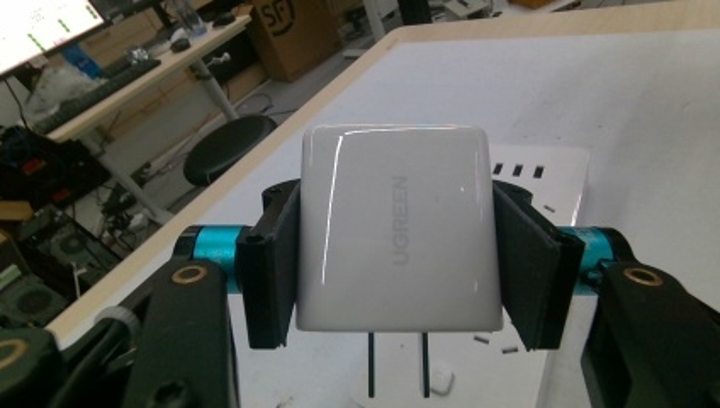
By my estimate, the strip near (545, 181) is 25 cm from the camera.
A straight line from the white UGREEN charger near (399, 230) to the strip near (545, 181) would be 21 cm long.
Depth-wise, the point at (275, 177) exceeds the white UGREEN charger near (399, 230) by 35 cm.
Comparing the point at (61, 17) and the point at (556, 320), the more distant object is the point at (61, 17).
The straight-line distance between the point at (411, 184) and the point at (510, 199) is 2 cm.
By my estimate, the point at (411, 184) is 8 cm from the camera.
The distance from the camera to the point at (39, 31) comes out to 124 cm.
